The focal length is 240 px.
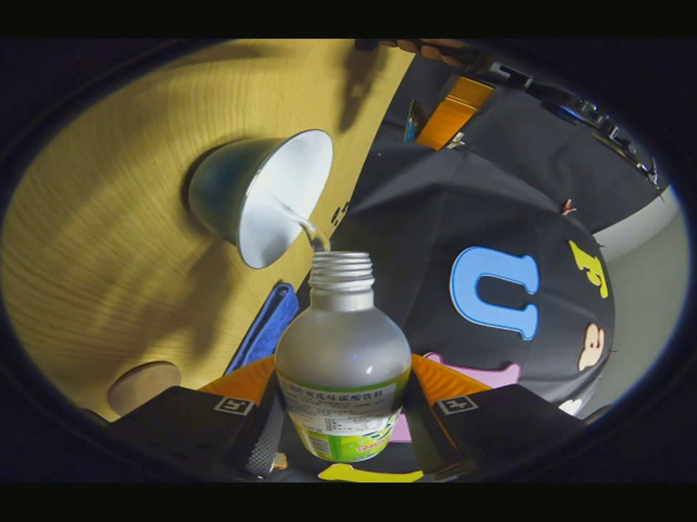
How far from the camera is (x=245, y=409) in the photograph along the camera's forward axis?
0.062 meters

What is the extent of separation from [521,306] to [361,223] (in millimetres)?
513

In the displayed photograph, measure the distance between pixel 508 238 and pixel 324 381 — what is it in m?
0.699

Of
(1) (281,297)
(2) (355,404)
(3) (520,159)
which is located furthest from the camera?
(3) (520,159)

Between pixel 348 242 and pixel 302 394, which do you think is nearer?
pixel 302 394

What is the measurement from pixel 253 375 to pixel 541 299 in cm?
73.4

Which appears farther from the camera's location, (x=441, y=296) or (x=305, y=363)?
(x=441, y=296)

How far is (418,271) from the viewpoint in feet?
1.756

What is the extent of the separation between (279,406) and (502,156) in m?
0.736

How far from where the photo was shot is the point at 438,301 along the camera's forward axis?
512mm

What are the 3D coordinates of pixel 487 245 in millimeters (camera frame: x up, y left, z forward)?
(51, -382, 553)

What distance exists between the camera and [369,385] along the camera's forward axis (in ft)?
0.252

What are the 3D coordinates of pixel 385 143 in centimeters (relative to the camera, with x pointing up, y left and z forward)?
(38.2, -10.8, 57.8)

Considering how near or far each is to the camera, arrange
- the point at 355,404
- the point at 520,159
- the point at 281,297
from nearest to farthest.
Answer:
1. the point at 355,404
2. the point at 281,297
3. the point at 520,159

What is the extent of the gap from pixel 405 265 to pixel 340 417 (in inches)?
19.33

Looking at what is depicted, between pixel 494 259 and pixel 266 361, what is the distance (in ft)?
2.014

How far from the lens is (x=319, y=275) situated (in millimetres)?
96

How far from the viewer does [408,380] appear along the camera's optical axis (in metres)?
0.100

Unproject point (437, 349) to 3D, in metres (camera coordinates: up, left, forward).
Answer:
(-0.242, -0.216, 0.491)

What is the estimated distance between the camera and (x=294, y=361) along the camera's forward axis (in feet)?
0.277

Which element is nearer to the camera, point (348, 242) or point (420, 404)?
point (420, 404)

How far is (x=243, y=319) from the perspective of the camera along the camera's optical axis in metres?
0.271

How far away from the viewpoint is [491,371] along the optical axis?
43.9 cm
